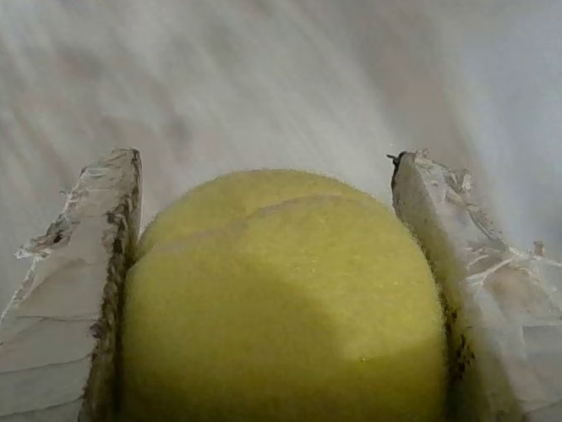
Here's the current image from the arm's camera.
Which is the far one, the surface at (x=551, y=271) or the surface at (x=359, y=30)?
The surface at (x=551, y=271).
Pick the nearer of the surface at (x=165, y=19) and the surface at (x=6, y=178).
The surface at (x=165, y=19).
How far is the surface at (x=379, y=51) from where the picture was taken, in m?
0.317 meters.
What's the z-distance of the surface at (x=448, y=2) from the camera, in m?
0.305 meters.
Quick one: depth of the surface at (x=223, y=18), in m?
0.300 meters.
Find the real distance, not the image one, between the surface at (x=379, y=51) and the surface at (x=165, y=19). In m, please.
0.123 meters.
